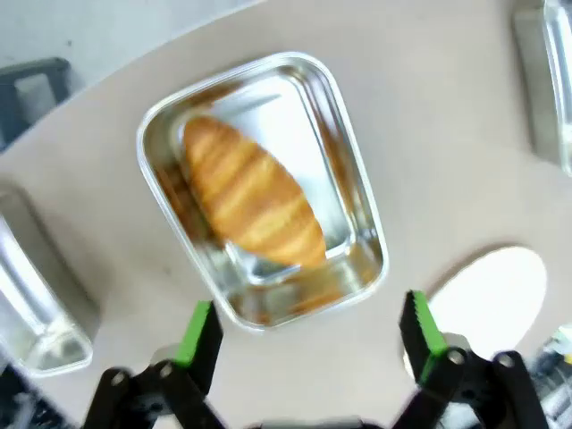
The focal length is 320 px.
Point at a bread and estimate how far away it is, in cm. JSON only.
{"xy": [251, 191], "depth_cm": 21.3}
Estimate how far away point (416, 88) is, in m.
0.24
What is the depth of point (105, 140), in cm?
22.5
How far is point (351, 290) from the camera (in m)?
0.25
